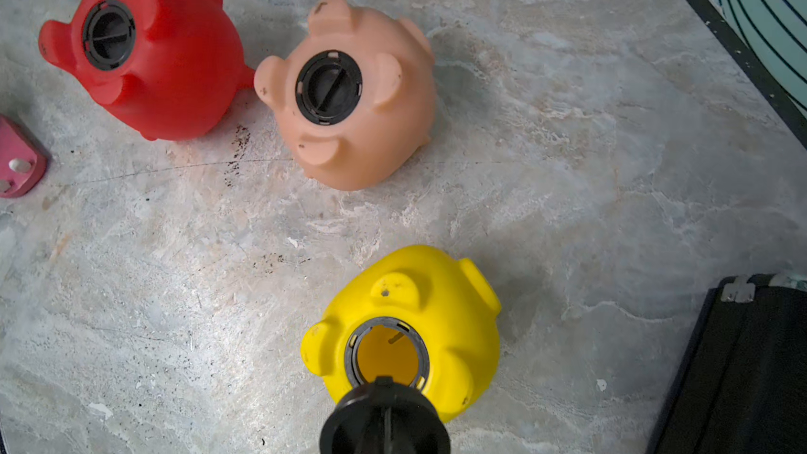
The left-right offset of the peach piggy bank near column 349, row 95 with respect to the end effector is 2.0 centimeters left.
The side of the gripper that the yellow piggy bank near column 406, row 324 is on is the right.
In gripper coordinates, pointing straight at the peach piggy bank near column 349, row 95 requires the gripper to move up.
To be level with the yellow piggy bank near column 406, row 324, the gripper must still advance 7.9 centimeters.
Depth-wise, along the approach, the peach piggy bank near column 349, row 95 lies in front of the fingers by 15.8 centimeters.
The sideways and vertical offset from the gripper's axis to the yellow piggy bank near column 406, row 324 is 1.4 centimeters right and 2.9 centimeters down.
